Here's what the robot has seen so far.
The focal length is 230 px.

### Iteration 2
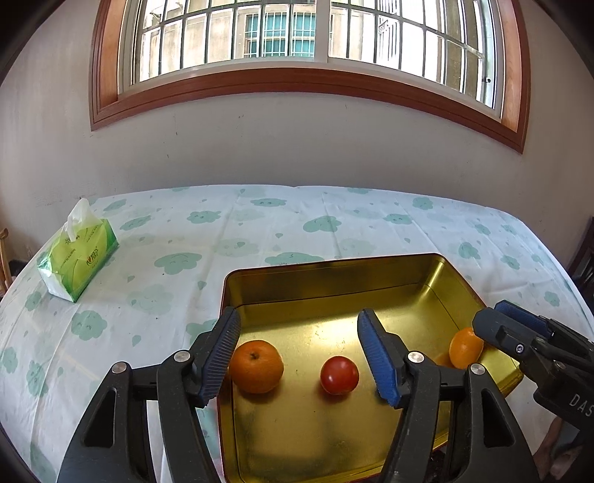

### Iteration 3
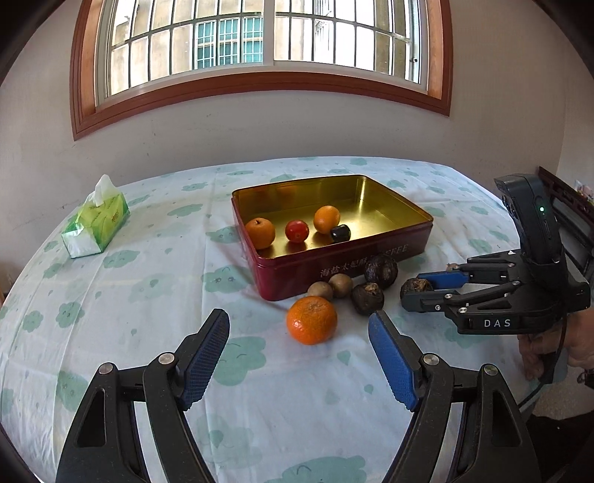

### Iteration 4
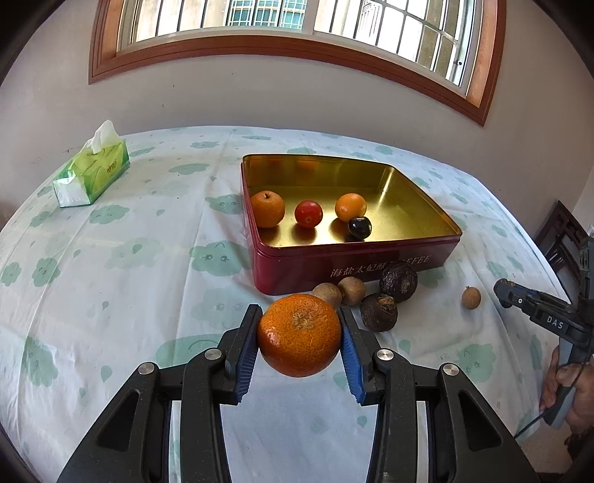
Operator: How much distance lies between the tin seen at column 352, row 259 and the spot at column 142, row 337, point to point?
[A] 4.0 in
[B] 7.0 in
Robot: [B]
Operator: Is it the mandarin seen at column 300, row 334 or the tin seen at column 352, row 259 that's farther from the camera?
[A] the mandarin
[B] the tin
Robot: [B]
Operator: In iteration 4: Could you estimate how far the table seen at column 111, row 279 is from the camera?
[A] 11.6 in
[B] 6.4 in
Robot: [B]
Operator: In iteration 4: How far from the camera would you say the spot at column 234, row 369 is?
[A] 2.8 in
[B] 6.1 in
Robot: [A]
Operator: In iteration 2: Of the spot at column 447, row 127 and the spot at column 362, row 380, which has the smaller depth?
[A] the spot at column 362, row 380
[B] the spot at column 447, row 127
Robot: [A]
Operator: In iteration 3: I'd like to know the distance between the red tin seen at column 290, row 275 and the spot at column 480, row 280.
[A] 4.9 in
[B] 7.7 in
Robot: [B]
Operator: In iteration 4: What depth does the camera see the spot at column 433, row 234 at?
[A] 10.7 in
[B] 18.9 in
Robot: [A]
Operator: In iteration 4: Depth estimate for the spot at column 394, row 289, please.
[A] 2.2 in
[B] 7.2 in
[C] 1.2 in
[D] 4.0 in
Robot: [B]
